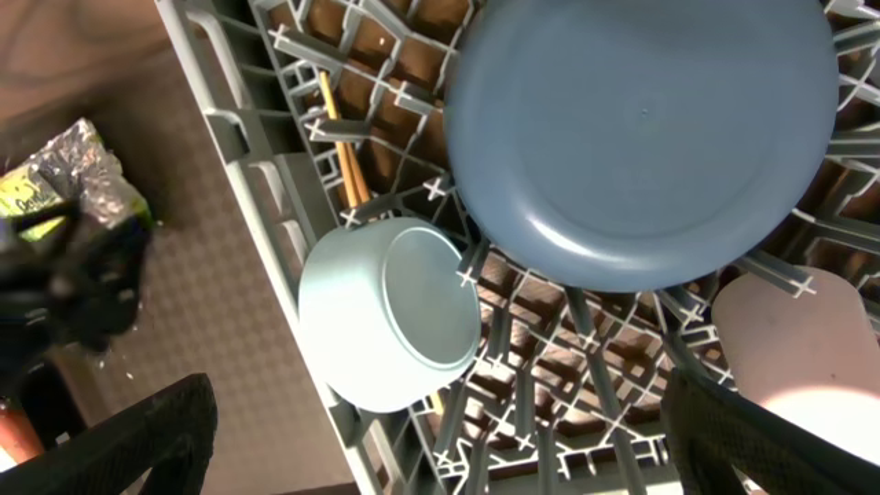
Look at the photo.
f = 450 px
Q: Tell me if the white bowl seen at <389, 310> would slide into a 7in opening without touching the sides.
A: Yes.
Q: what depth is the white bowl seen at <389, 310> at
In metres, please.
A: It's 0.222m away.
